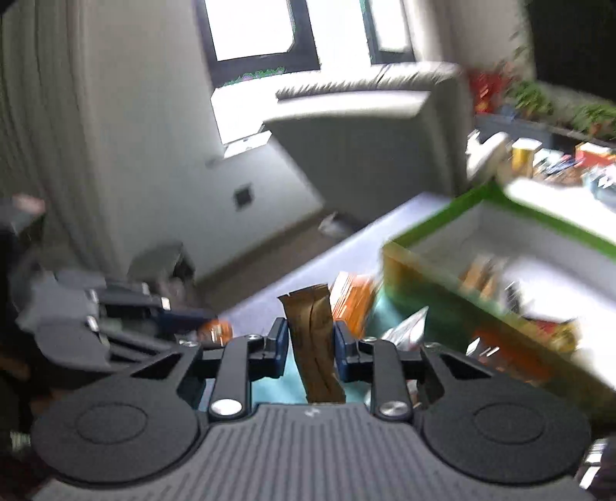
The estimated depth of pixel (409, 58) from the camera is 71.4 inches.
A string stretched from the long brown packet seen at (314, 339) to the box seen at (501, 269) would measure 10.9 inches.
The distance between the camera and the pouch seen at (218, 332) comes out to 8.4 inches.
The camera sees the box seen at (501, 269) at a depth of 11.2 inches.
